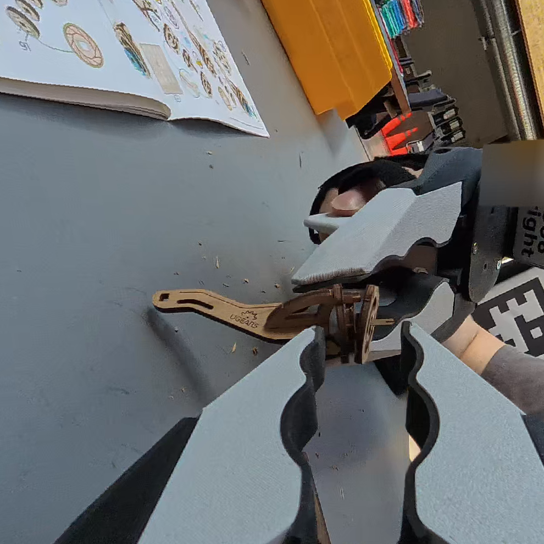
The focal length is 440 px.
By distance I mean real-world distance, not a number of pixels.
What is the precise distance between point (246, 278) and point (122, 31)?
0.119 meters

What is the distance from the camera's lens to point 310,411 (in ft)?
0.338

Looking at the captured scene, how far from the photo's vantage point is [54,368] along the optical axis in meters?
0.143

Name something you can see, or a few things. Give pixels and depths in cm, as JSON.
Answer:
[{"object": "assembly", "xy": [347, 318], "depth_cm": 14.7}, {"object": "flat slotted wooden lever", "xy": [210, 305], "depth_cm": 17.3}]

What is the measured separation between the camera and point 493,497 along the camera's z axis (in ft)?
0.207

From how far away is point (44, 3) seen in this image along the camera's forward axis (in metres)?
0.202

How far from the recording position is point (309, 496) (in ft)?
0.231

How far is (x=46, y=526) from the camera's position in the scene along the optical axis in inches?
4.61

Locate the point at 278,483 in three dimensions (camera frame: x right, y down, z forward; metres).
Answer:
(0.001, 0.038, 0.074)

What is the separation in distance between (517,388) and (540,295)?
0.498 m

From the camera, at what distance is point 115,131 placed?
0.225 meters

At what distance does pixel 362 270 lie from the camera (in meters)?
0.164

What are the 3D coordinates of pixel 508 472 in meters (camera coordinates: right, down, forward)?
(0.042, 0.036, 0.067)
